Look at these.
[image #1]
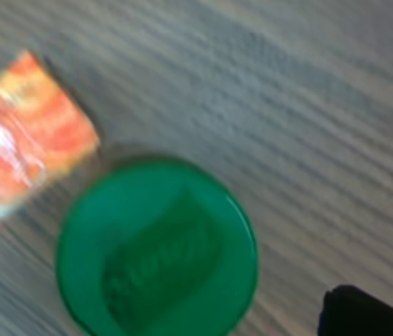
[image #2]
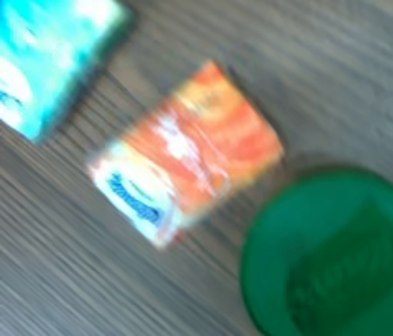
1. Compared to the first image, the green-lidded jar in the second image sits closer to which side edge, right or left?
right
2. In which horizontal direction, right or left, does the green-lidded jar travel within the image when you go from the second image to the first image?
left
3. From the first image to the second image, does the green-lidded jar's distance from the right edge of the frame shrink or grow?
shrink
